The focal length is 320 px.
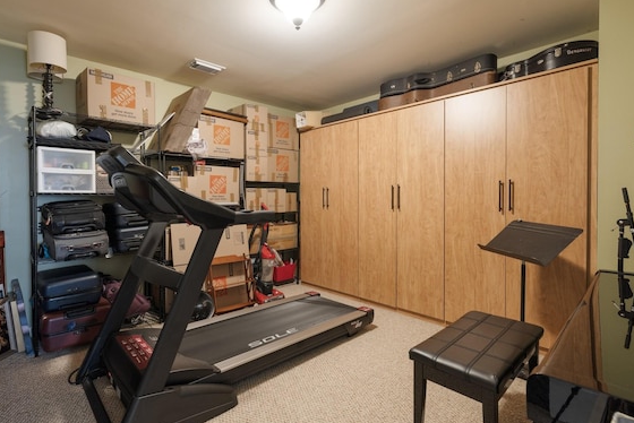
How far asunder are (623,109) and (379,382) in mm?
2323

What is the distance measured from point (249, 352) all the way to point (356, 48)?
100 inches

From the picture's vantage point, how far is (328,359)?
7.81 ft

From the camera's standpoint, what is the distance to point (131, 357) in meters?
1.70

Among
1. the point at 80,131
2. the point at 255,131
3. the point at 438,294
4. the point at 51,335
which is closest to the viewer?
the point at 51,335

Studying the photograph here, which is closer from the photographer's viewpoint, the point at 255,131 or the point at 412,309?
the point at 412,309

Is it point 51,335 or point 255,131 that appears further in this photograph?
point 255,131

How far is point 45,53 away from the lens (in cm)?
224

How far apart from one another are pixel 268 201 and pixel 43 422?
2.88m

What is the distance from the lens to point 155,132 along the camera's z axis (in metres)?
3.20

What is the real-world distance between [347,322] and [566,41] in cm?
293

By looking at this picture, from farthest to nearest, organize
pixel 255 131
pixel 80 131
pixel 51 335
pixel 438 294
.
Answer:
pixel 255 131 → pixel 438 294 → pixel 80 131 → pixel 51 335

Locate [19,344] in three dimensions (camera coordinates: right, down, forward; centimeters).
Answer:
(-222, 99, 229)

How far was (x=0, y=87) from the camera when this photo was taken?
2.43 metres

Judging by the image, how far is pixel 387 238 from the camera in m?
3.43

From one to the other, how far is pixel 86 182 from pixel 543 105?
3625mm

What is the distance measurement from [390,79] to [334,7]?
150 cm

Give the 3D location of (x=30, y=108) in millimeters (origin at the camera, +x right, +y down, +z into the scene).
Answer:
(-2417, -871, 2569)

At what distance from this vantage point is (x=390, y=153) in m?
3.37

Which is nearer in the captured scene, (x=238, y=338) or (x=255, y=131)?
(x=238, y=338)

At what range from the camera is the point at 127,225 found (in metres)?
2.70

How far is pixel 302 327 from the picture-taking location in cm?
252

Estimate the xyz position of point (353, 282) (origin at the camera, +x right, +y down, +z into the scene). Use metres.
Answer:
(0.42, 0.83, 3.76)
